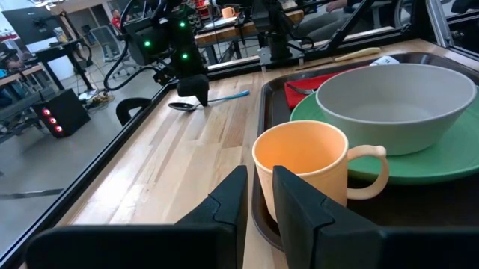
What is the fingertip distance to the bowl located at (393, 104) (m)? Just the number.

0.341

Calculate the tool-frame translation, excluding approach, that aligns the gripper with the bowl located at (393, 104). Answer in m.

right: 0.218, then down: 0.023

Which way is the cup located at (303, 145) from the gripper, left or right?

right

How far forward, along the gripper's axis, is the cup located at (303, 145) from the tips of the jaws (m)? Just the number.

0.140

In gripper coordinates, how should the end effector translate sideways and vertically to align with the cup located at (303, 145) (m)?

right: 0.055, then down: 0.040

